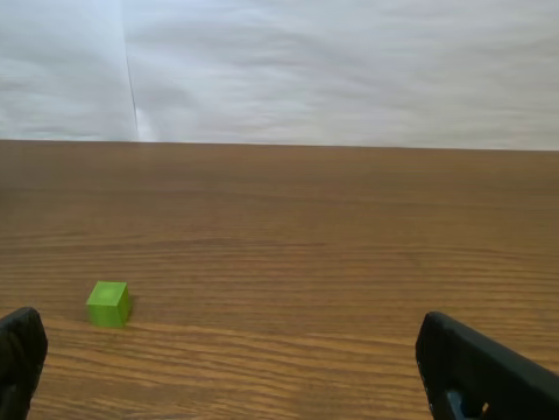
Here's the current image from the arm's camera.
I'd like the distance from the camera to the green cube. Measure in mm. Return JSON.
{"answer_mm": 306}
width of the green cube? Measure in mm. Return JSON.
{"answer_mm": 35}
